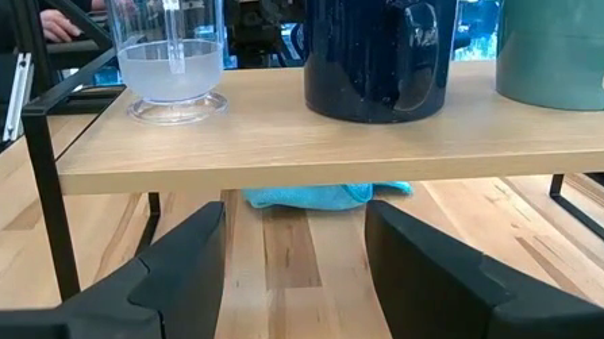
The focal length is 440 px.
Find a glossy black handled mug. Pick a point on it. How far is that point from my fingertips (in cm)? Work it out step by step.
Where the fingertips would meet: at (300, 218), depth ≈ 10.9 cm
Glossy black handled mug: at (381, 0), depth ≈ 21.9 cm
Ahead = object depth − fingertip depth = 21.9 − 10.9 = 11.0 cm
Right of the fingertips ≈ 5.2 cm
Down from the fingertips ≈ -9.1 cm
Straight-line distance = √(ahead² + right² + down²) = √(11.0² + 5.2² + (-9.1)²) = 15.2 cm
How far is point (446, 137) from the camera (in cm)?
23.3
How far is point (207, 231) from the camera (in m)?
0.086
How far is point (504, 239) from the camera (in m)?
0.388
